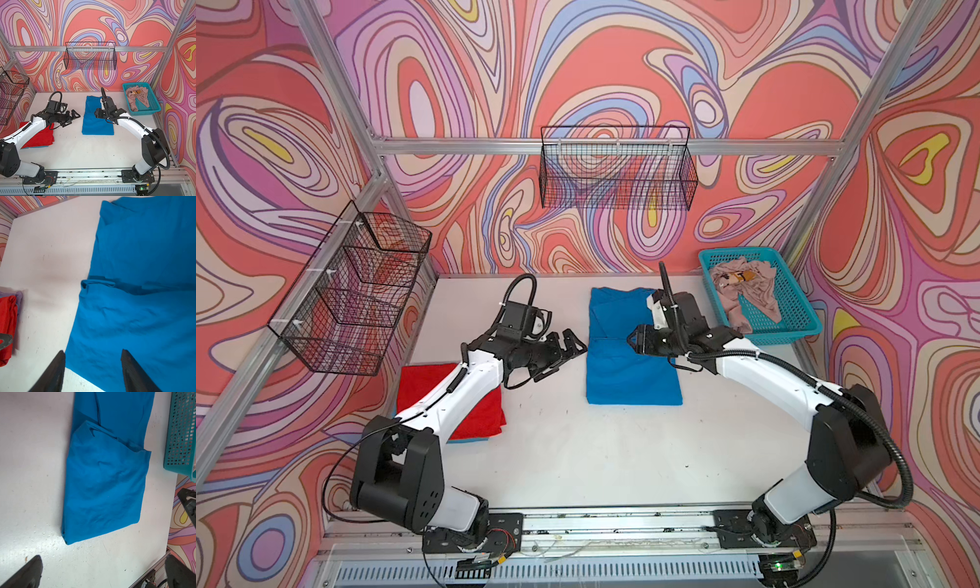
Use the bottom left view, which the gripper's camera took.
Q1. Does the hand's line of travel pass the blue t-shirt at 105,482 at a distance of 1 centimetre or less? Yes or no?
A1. no

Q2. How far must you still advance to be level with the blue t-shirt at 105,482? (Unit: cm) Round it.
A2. 20 centimetres

